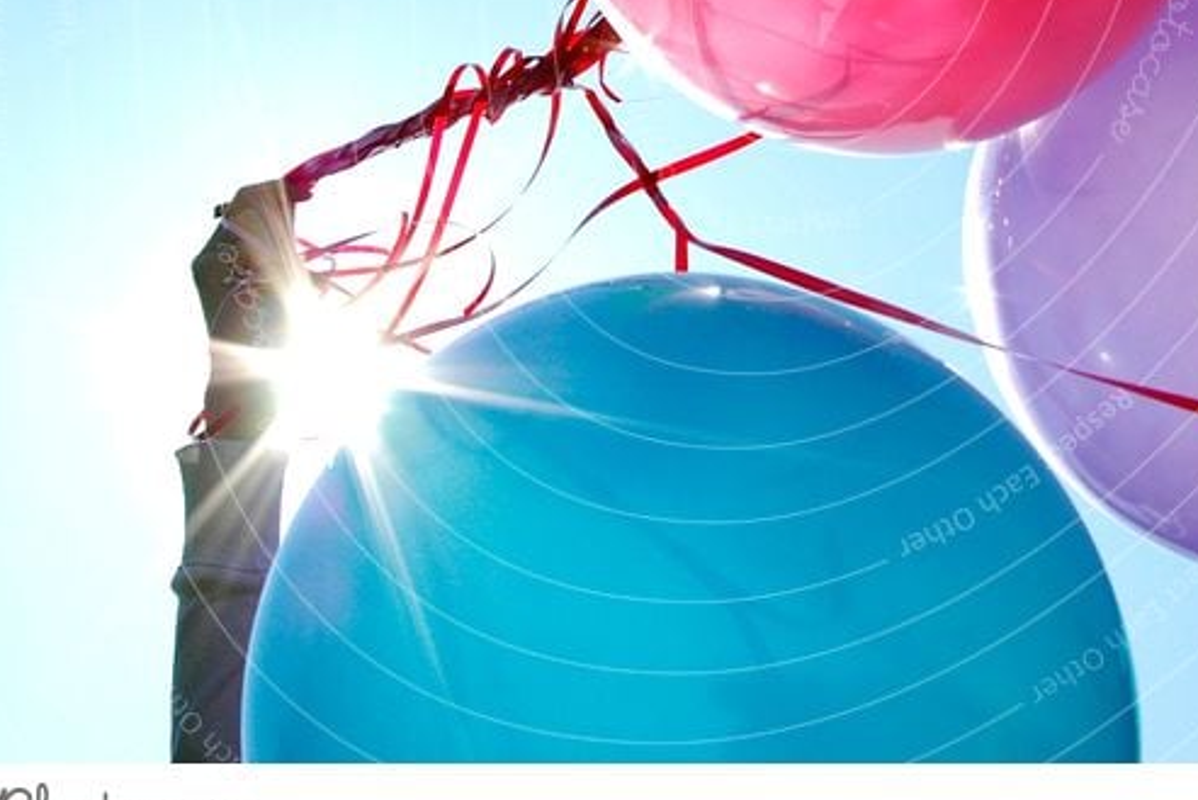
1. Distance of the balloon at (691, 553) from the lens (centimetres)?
Close to 90.0 cm.
